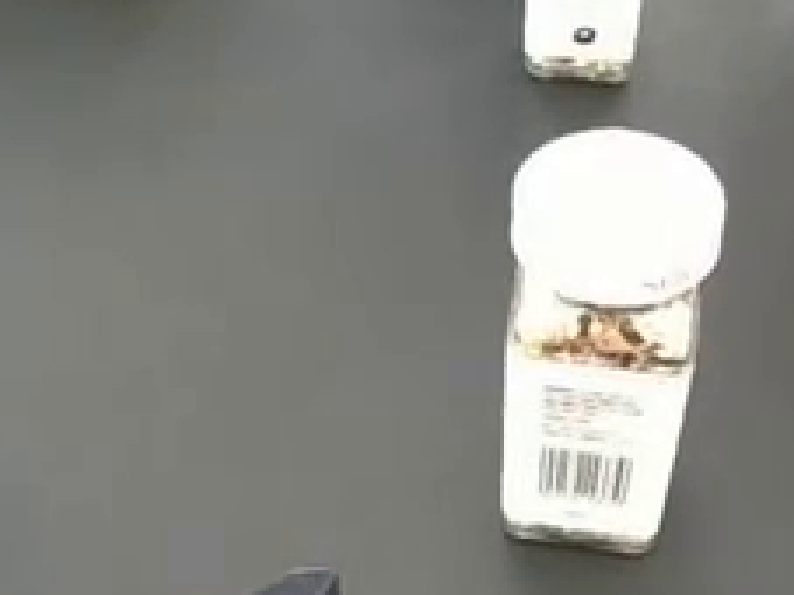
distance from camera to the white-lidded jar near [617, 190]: 243 millimetres
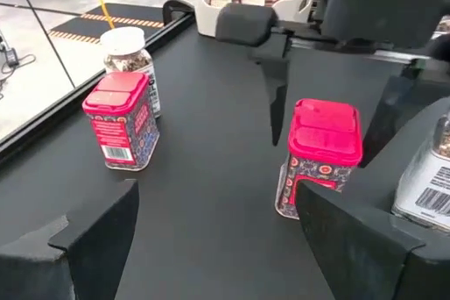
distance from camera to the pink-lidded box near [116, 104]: 248 millimetres
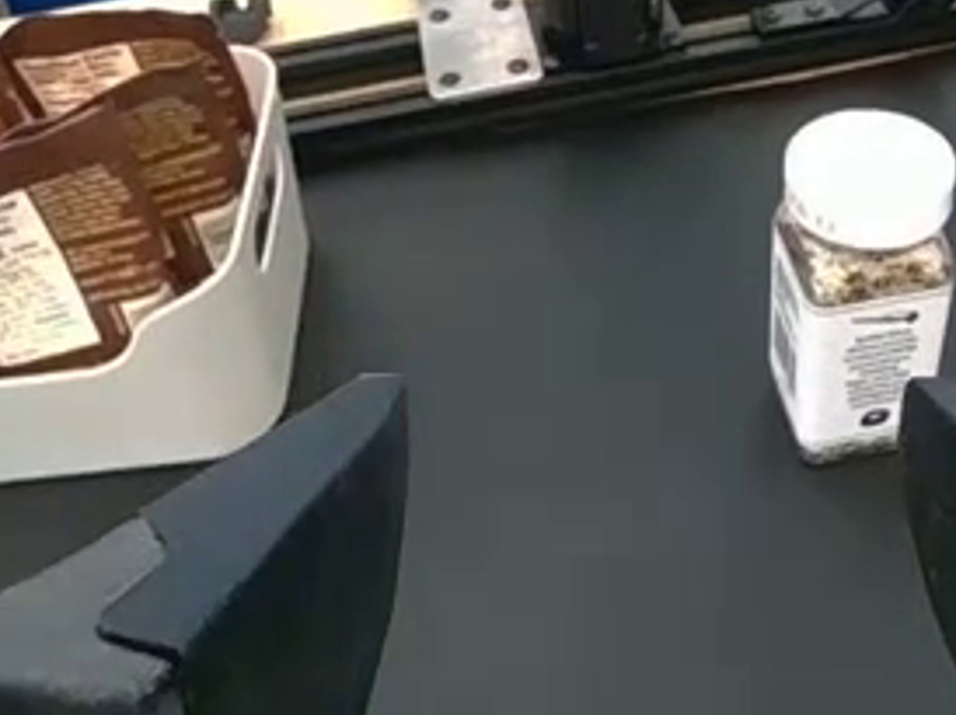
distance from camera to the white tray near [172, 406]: 361 millimetres
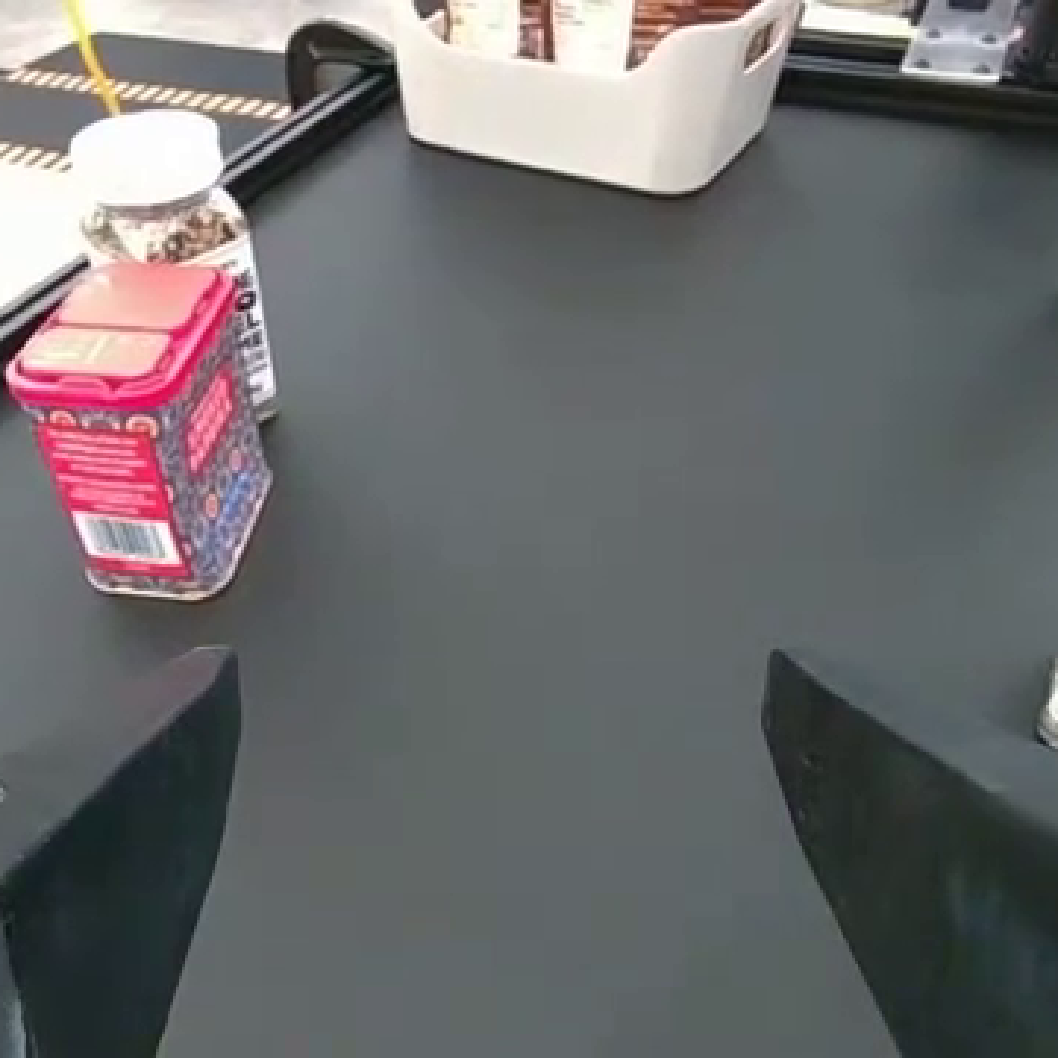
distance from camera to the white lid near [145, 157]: 289 millimetres
